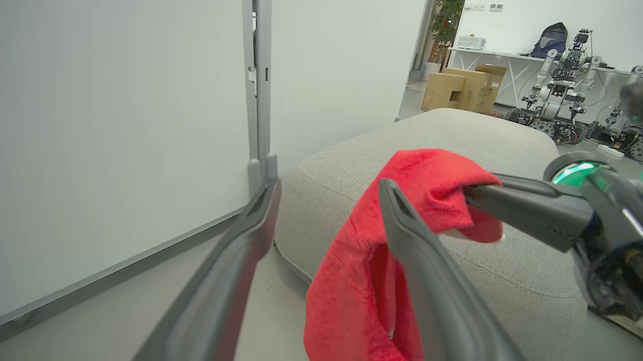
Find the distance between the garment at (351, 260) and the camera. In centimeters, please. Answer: 12.3 cm
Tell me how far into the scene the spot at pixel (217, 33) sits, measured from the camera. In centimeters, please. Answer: 54.4 cm
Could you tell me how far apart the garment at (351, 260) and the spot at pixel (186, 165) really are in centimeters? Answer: 59.5 cm
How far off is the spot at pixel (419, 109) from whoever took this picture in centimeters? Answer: 285.2 cm
